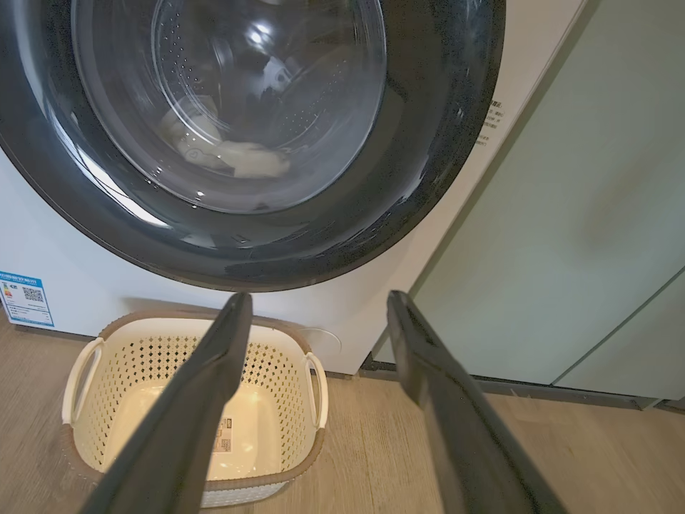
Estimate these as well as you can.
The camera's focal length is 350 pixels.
### How much distance separates the camera from the point at (337, 94)?
A: 0.348 metres
B: 0.223 metres
A: 0.348 metres

### Distance from camera to the point at (676, 274) minus distance to the point at (671, 142): what is it?
A: 0.163 metres
B: 0.263 metres
A: 0.163 metres

### Distance of the point at (568, 121) from the lens?
A: 0.384 metres
B: 0.219 metres
A: 0.384 metres

